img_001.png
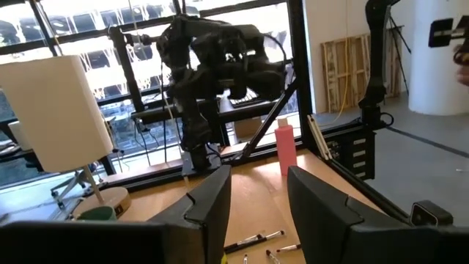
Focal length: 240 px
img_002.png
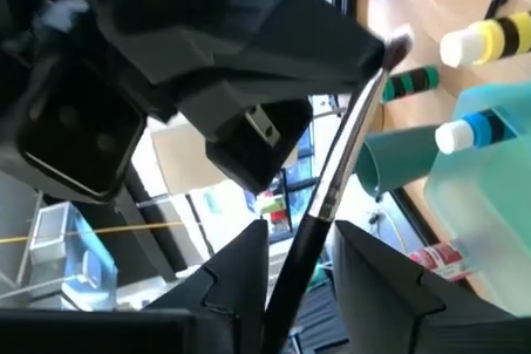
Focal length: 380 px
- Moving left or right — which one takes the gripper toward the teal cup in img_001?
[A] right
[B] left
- [B]
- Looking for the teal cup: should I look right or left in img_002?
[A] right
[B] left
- [A]
